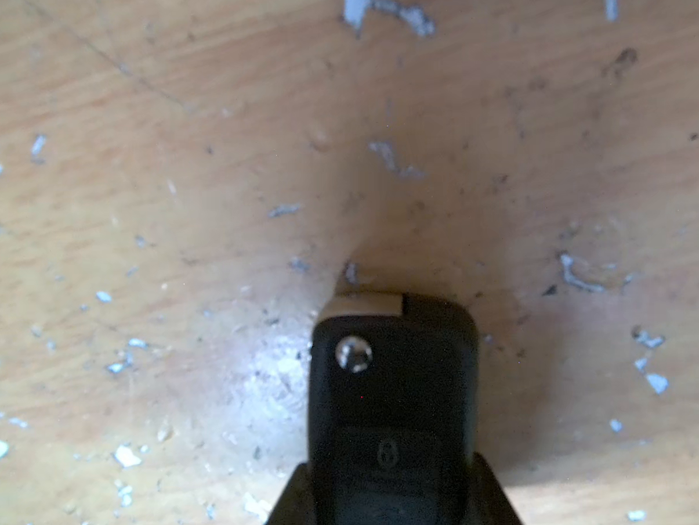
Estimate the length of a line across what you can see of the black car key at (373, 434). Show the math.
Real span ≈ 3.2 cm
Edge pixels: (308, 432), (473, 439)
Span in pixels = sqrt((473 - 308)^2 + (439 - 432)^2) = 165 px
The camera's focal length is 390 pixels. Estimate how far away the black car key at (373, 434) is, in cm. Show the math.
Distance = focal length * real span / span in pixels = 390 * 3.2 / 165 = 7.6 cm
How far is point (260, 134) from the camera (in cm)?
7.5
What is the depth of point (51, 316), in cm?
9.2
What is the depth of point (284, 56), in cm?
7.1
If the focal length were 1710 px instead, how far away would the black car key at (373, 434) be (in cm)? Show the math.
Distance = focal length * real span / span in pixels = 1710 * 3.2 / 165 = 33.2 cm
